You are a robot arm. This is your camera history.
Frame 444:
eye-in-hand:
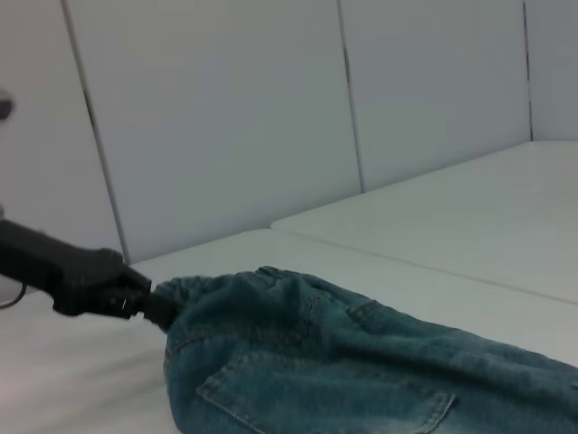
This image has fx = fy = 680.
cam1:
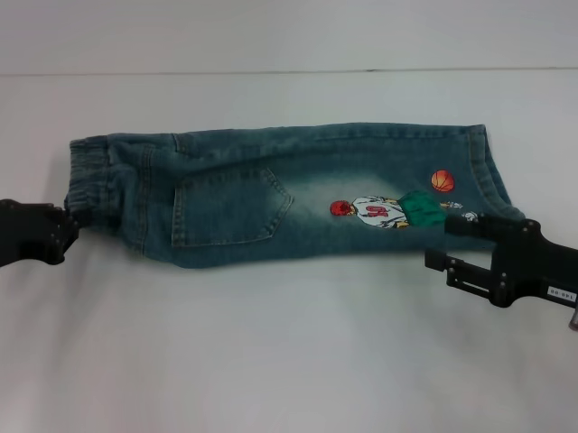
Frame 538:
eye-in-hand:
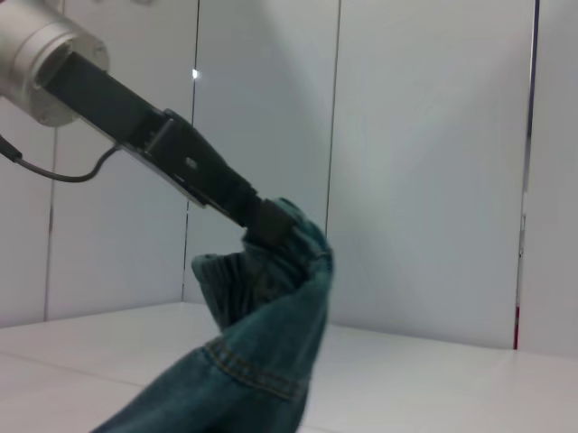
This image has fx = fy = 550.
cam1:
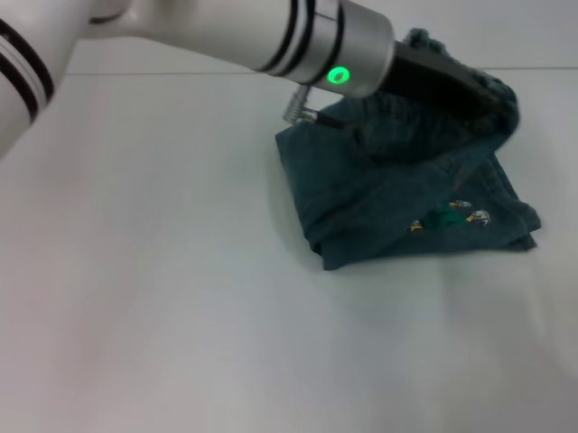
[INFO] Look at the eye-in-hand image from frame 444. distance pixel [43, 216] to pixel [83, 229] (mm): 50
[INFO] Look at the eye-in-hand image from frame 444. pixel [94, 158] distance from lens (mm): 838
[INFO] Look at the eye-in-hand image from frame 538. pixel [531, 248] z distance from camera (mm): 989
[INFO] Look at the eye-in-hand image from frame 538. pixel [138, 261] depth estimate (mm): 1199
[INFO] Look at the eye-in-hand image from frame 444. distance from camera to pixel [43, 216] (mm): 821
